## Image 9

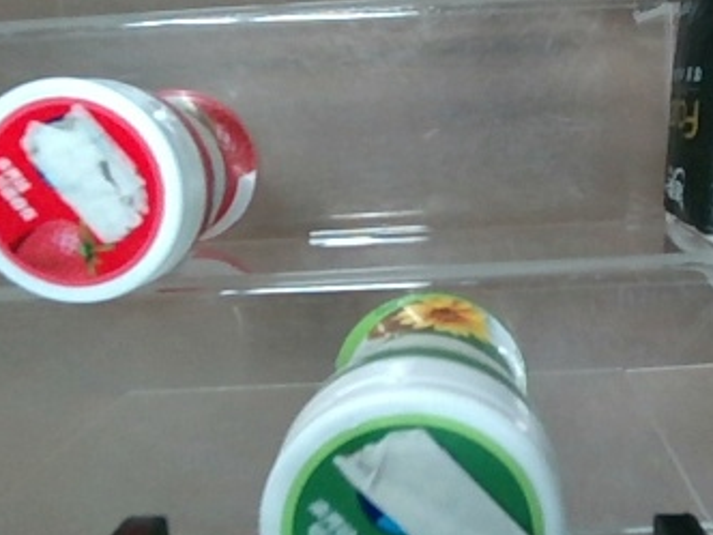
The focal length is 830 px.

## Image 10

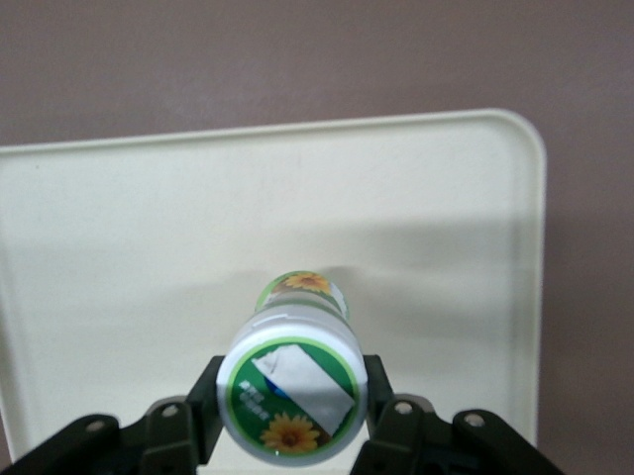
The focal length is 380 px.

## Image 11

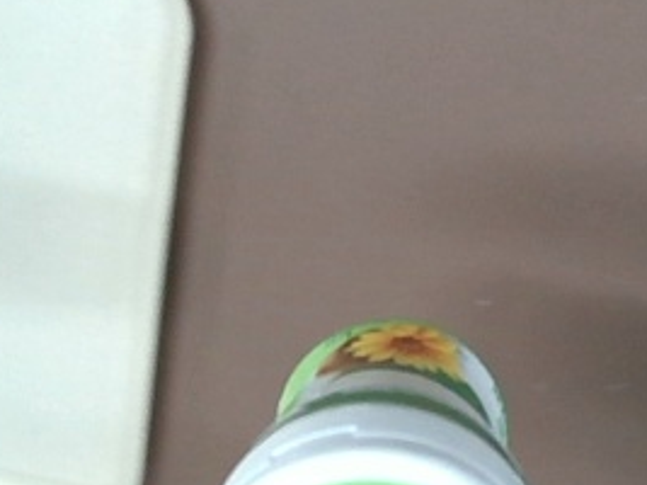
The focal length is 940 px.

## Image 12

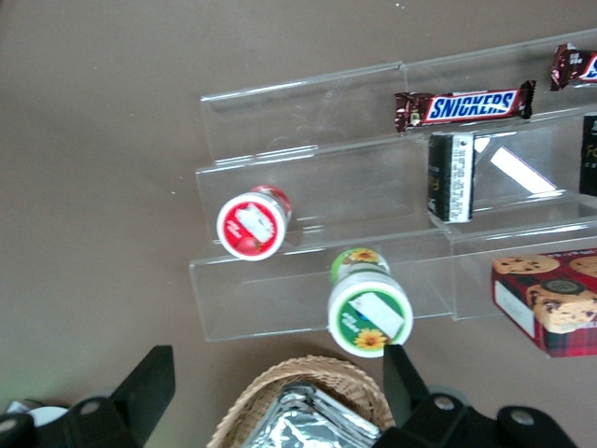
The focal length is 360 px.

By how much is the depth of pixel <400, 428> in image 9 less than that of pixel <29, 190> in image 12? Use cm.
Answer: 33.3
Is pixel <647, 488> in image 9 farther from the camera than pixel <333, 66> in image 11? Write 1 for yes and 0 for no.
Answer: 0
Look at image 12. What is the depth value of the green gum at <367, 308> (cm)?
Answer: 23.2
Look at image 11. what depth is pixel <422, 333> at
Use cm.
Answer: 19.9
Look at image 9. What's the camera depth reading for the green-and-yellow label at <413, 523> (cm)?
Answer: 14.5
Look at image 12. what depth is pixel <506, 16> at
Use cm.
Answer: 39.8
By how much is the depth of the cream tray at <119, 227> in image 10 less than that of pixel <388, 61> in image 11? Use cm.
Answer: 11.4
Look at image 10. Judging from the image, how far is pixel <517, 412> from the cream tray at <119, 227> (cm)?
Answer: 30.6
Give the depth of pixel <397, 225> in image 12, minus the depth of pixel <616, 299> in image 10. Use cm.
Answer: 18.1
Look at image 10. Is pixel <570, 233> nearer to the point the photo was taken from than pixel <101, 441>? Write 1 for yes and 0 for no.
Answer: 0
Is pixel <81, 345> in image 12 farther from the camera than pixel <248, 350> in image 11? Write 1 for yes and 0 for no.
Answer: 1
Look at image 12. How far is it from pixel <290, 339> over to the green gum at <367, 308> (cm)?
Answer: 29.2
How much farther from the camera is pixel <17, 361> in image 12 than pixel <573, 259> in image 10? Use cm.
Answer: 28.6
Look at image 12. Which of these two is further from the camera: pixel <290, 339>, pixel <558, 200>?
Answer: pixel <290, 339>
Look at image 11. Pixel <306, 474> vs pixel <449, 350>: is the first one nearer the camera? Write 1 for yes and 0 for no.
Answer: 1
